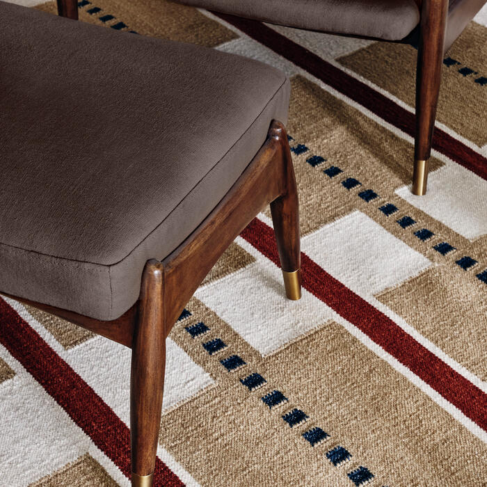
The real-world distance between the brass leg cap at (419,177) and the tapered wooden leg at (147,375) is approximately 2.4 ft.
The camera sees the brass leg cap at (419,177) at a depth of 5.9 ft.
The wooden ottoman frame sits 4.2 ft from the camera.
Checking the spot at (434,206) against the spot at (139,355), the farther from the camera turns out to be the spot at (434,206).
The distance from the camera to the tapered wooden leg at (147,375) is 4.0 ft.
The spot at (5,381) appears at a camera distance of 4.9 ft.
